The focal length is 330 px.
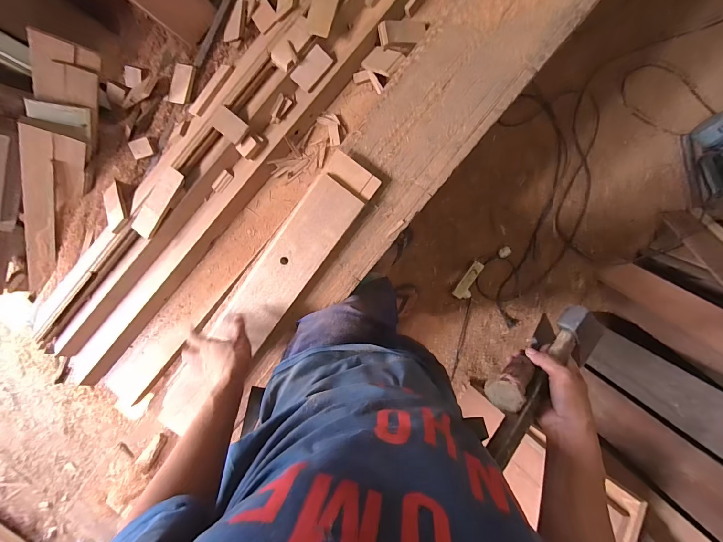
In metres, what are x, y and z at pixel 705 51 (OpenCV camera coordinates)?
(1.164, -0.745, 1.133)

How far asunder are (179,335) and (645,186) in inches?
62.37

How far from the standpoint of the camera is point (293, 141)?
691mm

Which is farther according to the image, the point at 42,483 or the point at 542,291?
the point at 42,483

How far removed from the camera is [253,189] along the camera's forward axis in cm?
71.5

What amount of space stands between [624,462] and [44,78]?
1.702 m

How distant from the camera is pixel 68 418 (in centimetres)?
153.5

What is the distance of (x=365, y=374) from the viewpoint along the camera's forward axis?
474 mm

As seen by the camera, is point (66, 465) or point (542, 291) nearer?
point (542, 291)

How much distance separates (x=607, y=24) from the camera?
3.531 feet

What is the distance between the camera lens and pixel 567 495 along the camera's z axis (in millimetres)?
430

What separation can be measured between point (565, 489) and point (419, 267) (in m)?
0.953

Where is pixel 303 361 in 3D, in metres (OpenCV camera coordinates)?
(-0.093, 0.145, 0.535)

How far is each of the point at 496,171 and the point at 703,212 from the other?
71.0 centimetres

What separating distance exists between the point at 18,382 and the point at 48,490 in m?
0.543

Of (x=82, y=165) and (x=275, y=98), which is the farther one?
(x=82, y=165)

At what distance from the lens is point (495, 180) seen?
4.057 ft

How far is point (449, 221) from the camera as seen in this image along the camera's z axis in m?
1.304

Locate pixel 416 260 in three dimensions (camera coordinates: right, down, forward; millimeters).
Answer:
(220, -41, 1333)

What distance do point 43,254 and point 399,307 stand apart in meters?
1.148

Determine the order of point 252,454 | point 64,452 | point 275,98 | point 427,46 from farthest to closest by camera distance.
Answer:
1. point 64,452
2. point 275,98
3. point 427,46
4. point 252,454

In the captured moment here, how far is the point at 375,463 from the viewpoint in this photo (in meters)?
0.277

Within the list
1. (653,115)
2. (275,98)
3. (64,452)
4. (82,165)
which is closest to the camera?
(275,98)
